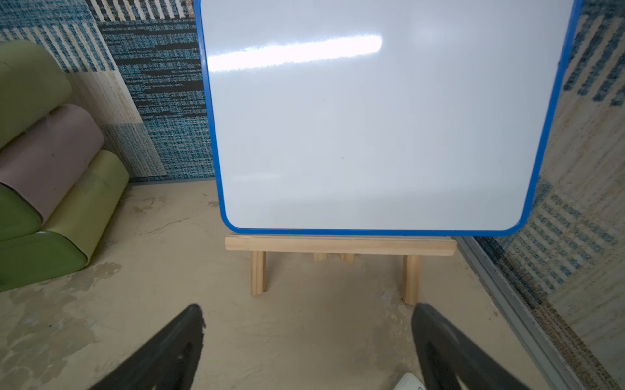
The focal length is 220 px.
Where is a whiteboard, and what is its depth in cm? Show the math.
Pixel: (372, 135)
Opposite edges: (208, 117), (552, 117)
Size in the image = 552 − 208 = 344 px
Real size ≈ 29.9 cm
Depth = focal length × real size ÷ size in the image = 220 × 29.9 ÷ 344 = 19.1 cm
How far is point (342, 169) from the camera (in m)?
0.21
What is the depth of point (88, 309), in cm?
26.5
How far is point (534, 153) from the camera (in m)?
0.19
